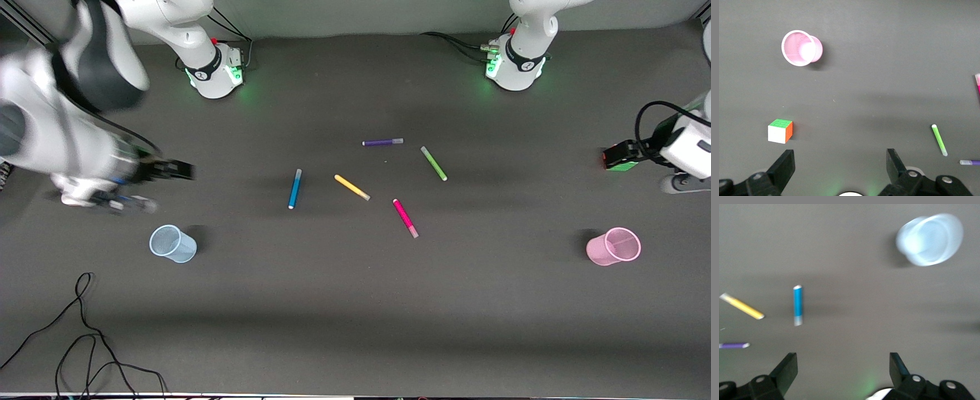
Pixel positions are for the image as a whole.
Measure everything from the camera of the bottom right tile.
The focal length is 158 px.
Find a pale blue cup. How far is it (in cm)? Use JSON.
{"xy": [928, 239], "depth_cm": 36.7}
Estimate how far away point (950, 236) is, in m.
0.322
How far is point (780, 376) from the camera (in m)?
0.119
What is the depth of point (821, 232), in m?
0.391
